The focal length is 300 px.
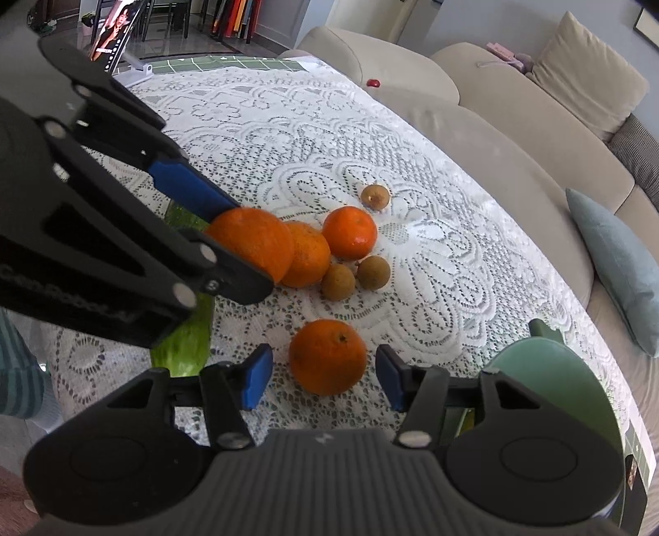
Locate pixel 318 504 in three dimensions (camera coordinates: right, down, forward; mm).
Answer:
(-1, 35, 38)

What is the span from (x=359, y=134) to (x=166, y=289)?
1.382ft

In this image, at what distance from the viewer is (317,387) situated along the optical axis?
0.164m

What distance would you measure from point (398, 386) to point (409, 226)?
9.07 inches

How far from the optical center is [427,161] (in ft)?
1.444

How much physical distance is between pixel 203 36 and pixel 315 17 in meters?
1.162

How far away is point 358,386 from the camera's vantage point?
0.190 m

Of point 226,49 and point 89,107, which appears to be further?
point 226,49

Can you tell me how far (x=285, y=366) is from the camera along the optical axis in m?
0.182

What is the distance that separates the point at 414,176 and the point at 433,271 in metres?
0.174

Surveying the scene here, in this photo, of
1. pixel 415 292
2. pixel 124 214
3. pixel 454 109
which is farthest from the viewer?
pixel 454 109

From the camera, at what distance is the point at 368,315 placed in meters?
0.227

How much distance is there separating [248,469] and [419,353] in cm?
19.6

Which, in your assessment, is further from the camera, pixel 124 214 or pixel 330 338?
pixel 330 338

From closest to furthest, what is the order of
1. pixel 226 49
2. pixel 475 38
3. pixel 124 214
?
1. pixel 124 214
2. pixel 475 38
3. pixel 226 49

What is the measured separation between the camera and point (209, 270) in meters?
0.089

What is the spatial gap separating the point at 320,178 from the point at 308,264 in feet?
0.493

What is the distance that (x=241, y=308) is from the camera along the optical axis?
197mm

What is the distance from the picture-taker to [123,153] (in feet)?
0.348

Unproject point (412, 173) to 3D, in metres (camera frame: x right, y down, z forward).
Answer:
(0.120, -0.142, 0.394)

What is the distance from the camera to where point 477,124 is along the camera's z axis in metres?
0.735

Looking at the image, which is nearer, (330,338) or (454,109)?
(330,338)

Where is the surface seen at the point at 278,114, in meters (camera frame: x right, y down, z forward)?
(-0.063, -0.221, 0.375)
